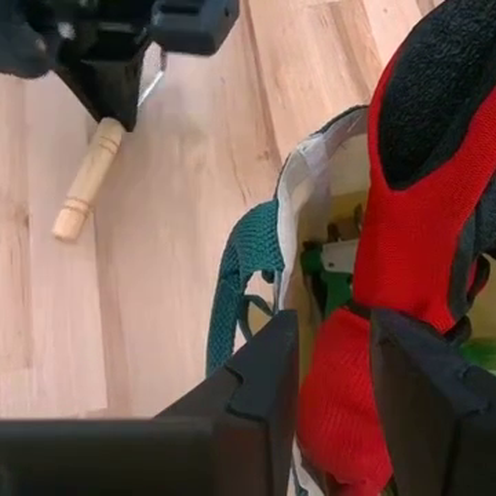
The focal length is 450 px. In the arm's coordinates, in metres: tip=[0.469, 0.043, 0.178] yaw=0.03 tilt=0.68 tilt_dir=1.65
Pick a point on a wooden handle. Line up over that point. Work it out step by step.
Wooden handle: at (75, 211)
Going straight down, the gripper lands at: (329, 354)
Gap right in the image ≈ -0.171 m
Gap up in the image ≈ 0.107 m
Image right, in the arm's axes = (cos(yaw), sin(yaw)) = (cos(0.03), sin(0.03)) = (1.000, 0.030)
Image up, in the arm's axes = (-sin(yaw), cos(yaw)) = (-0.030, 1.000)
Move = gap right × image right + gap up × image up = -0.171 × (1.000, 0.030) + 0.107 × (-0.030, 1.000) = (-0.174, 0.102) m
Goal = tip + move = (0.469, 0.043) + (-0.174, 0.102) = (0.295, 0.145) m
Distance to move = √((-0.174)² + 0.102²) = 0.202 m
Lined up before the move (within 0.02 m)? 0.202 ≥ 0.02, so no
